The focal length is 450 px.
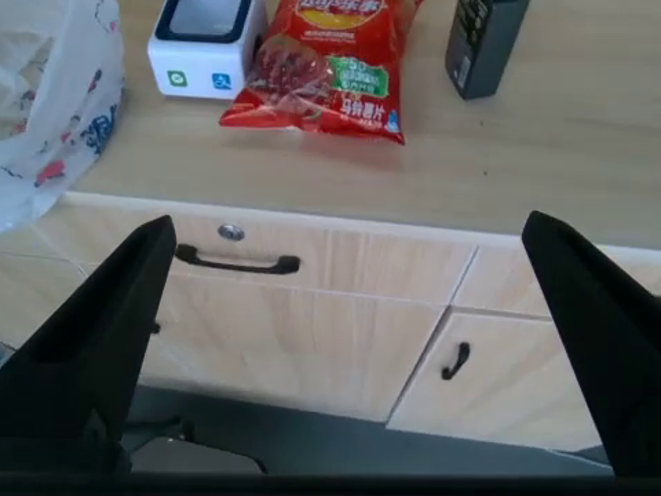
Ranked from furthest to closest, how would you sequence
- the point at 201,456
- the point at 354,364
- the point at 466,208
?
the point at 201,456, the point at 354,364, the point at 466,208

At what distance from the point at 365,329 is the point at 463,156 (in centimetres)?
26.6

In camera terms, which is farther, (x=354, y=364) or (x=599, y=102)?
(x=354, y=364)

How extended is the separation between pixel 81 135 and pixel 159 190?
9.2 cm

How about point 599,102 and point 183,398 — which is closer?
point 599,102

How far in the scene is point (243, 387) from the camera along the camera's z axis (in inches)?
40.97

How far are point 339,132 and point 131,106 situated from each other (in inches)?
8.67

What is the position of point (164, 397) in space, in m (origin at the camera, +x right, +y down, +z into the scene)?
(-0.445, 0.404, 1.193)

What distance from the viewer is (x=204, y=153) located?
0.414 m

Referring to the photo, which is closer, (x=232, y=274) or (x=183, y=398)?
(x=232, y=274)

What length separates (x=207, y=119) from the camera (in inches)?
17.20

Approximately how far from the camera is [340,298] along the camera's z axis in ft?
1.642

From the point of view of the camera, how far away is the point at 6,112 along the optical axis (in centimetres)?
44.1

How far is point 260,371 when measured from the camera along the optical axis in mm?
861

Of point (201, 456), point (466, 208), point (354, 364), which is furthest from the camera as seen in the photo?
point (201, 456)

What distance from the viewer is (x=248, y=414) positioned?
1.163 m

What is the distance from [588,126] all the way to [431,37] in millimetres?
192

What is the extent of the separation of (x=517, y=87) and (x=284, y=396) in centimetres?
83.6

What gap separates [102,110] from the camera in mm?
422

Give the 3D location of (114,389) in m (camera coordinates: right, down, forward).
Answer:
(-0.041, 0.027, 0.085)

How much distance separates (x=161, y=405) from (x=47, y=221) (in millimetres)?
890

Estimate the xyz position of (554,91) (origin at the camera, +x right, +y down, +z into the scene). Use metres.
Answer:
(0.227, -0.158, 0.453)

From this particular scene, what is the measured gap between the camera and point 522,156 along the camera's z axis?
40.7cm
